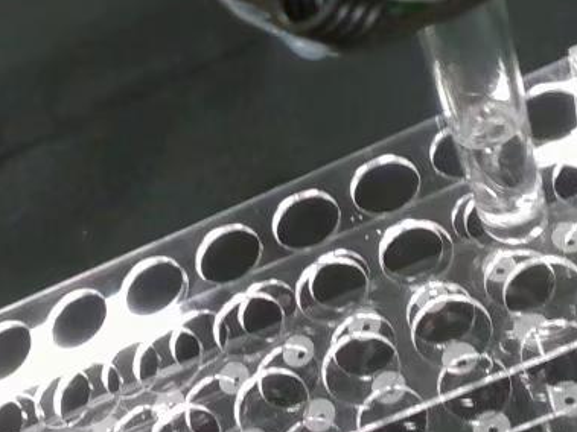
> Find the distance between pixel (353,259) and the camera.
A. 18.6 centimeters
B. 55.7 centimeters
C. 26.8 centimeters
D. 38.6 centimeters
C.
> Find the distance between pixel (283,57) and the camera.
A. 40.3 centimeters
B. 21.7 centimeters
A.
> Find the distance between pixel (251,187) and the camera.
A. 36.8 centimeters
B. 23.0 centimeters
A.
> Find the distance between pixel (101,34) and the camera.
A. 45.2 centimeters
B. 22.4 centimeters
A.
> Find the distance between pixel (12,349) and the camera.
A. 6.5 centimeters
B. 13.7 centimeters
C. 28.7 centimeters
C.
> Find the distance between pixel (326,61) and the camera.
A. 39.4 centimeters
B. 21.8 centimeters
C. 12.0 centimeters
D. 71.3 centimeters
A.
